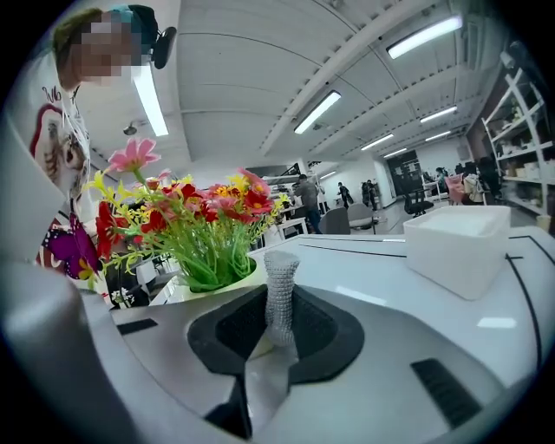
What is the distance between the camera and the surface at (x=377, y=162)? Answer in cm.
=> 451.8 cm
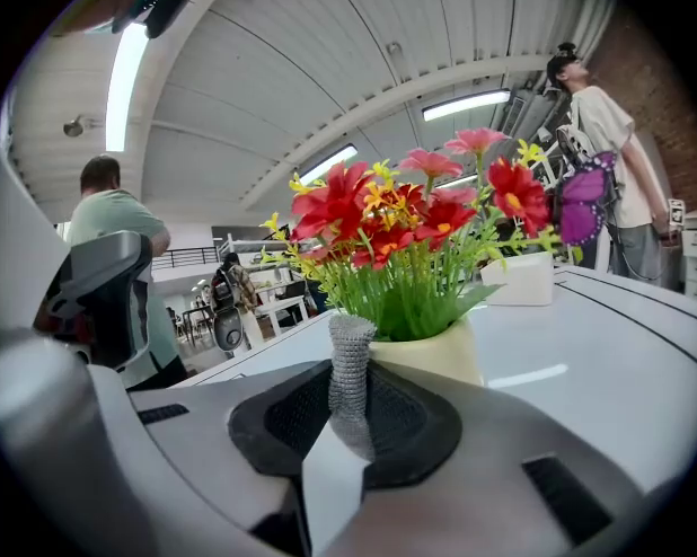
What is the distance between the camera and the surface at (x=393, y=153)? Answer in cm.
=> 289.5 cm
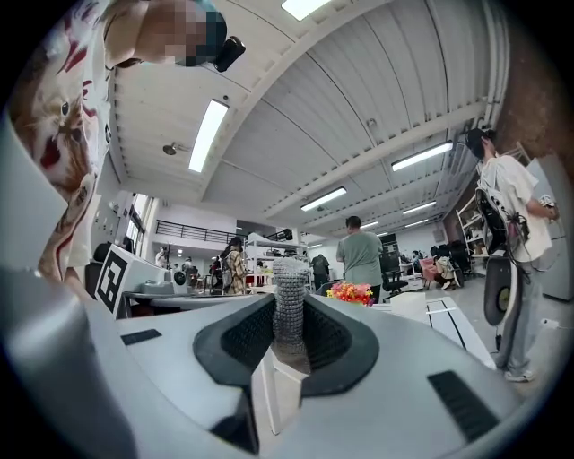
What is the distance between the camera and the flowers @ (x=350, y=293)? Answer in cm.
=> 40.7 cm
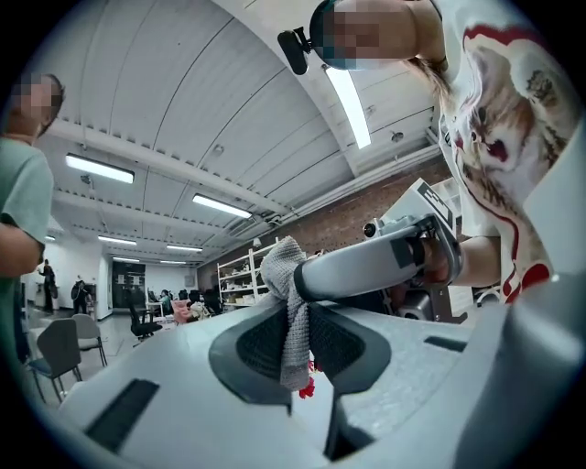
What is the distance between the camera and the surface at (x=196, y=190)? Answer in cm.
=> 233.8 cm
